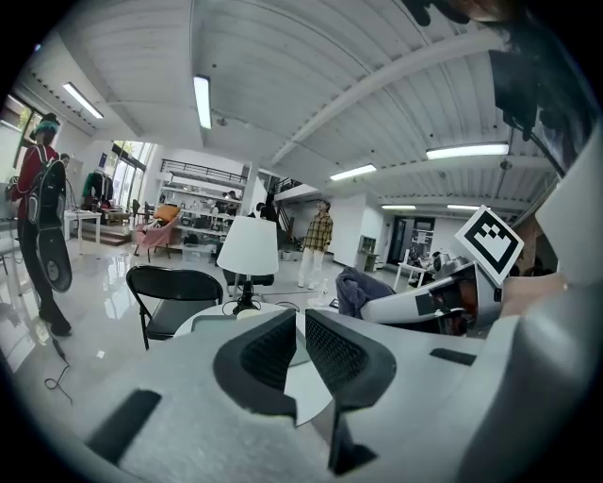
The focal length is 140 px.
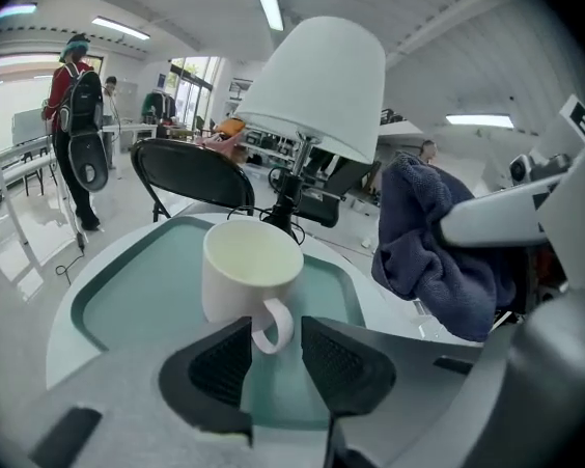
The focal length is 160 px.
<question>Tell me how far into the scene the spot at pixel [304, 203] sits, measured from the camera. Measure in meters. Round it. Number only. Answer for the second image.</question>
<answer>1.3</answer>
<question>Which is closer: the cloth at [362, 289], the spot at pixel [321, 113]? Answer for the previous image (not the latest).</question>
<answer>cloth at [362, 289]</answer>
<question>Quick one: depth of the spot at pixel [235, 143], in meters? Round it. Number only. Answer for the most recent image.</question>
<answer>2.5</answer>
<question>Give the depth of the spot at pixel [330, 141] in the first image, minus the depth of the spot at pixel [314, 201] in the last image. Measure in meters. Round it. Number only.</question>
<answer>0.9</answer>
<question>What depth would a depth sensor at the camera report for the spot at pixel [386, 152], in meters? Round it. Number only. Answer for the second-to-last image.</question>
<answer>2.2</answer>
